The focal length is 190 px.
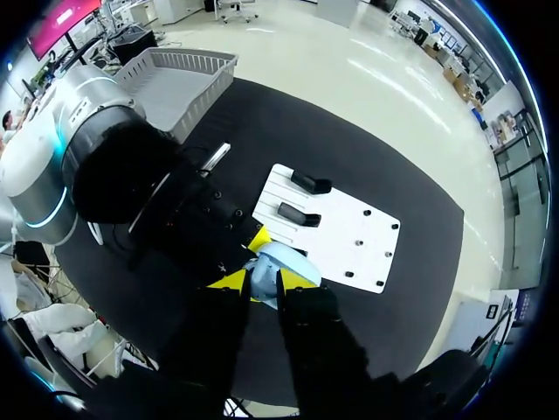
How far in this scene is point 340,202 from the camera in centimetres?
31.9

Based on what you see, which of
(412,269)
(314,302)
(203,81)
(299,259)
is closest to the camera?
(314,302)

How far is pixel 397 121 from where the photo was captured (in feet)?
1.363

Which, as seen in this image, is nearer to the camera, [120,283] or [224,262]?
[224,262]

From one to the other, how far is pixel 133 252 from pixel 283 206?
0.291m

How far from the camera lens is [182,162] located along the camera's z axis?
0.122m

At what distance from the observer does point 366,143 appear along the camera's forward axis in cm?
36.2

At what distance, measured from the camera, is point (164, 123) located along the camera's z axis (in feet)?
1.119

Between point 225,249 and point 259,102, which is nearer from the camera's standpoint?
point 225,249

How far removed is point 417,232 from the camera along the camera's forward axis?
32.7cm

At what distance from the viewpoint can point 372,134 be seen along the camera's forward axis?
372 mm

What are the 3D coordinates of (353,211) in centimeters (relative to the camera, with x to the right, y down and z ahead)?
(15.6, 1.3, 31.8)

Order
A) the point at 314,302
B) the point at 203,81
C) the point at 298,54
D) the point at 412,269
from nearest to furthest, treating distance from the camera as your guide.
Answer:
the point at 314,302 → the point at 412,269 → the point at 203,81 → the point at 298,54

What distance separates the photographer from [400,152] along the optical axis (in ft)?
1.222

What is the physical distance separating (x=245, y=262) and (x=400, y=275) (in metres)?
0.363

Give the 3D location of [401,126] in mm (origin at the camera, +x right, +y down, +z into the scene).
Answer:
(395, -233, 412)

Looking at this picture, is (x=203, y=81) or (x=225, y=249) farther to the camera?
(x=203, y=81)

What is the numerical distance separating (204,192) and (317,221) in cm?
18.7

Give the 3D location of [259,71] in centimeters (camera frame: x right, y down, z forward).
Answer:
(-2.6, -36.6, 41.2)

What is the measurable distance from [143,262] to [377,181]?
49.1 centimetres

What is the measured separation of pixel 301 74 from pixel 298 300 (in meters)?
0.528

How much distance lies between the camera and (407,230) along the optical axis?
1.066 ft

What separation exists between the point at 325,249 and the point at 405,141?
40.0 cm
